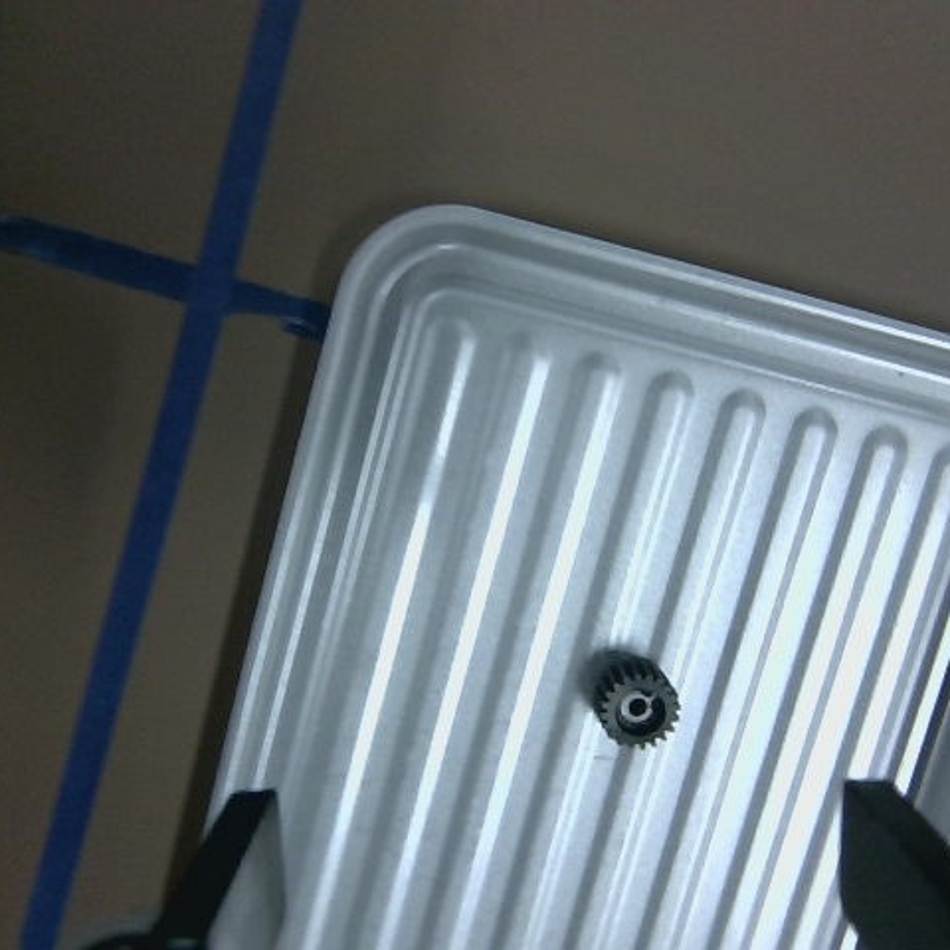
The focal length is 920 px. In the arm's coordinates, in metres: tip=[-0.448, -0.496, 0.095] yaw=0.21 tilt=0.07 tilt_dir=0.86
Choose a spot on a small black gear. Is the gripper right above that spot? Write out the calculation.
Small black gear: pixel (634, 697)
Going straight down, the gripper lands at: (512, 665)
Error right in the image: about 0.031 m
Error up in the image: about -0.008 m
Image right, in the arm's axes = (cos(yaw), sin(yaw)) = (cos(0.21), sin(0.21)) = (0.978, 0.208)
Image up, in the arm's axes = (-sin(yaw), cos(yaw)) = (-0.208, 0.978)
Move = error right * image right + error up * image up = 0.031 * (0.978, 0.208) + (-0.008) * (-0.208, 0.978) = (0.032, -0.001) m
New position = tip + move = (-0.448, -0.496) + (0.032, -0.001) = (-0.416, -0.497) m
Distance to move = sqrt(0.032^2 + (-0.001)^2) = 0.032 m
Lined up (within 0.02 m)? 0.032 >= 0.02, so no
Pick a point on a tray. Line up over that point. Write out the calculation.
Tray: pixel (582, 446)
Going straight down, the gripper lands at: (512, 665)
Error right in the image: about 0.020 m
Error up in the image: about 0.059 m
Image right, in the arm's axes = (cos(yaw), sin(yaw)) = (cos(0.21), sin(0.21)) = (0.978, 0.208)
Image up, in the arm's axes = (-sin(yaw), cos(yaw)) = (-0.208, 0.978)
Move = error right * image right + error up * image up = 0.020 * (0.978, 0.208) + 0.059 * (-0.208, 0.978) = (0.007, 0.062) m
New position = tip + move = (-0.448, -0.496) + (0.007, 0.062) = (-0.441, -0.434) m
Distance to move = sqrt(0.007^2 + 0.062^2) = 0.062 m
Already lined up (within 0.02 m)? 0.062 >= 0.02, so no
